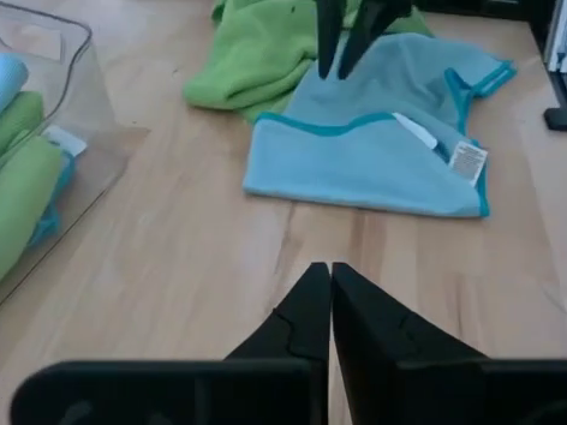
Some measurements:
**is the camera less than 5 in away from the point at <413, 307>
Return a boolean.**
false

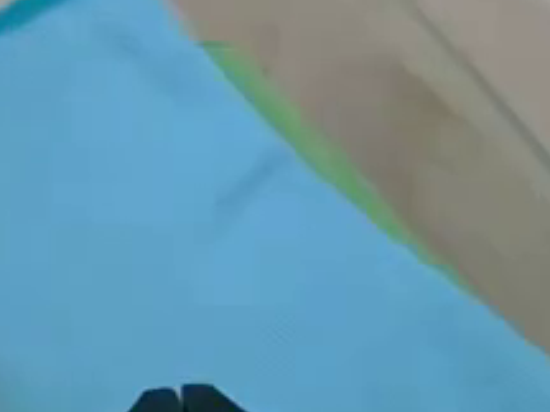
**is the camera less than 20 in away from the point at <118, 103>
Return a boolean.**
true

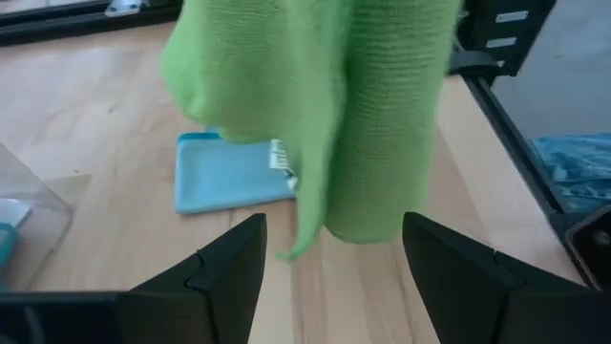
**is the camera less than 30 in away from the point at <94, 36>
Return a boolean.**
true

